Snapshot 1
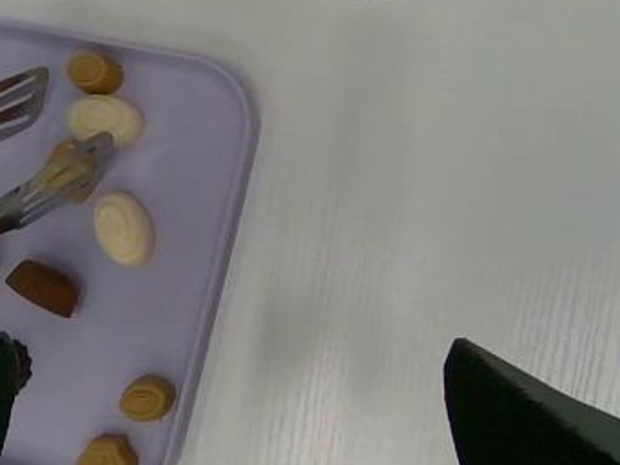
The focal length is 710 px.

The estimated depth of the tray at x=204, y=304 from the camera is 33 centimeters.
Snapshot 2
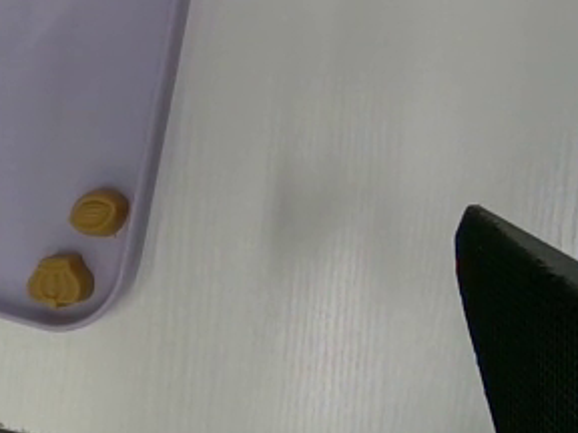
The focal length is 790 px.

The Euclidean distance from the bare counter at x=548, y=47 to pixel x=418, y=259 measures 10 centimeters.
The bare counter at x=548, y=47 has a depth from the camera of 32 centimeters.
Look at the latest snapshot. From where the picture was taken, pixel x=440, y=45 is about 33 centimeters away.
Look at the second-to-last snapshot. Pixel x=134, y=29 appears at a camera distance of 35 centimeters.
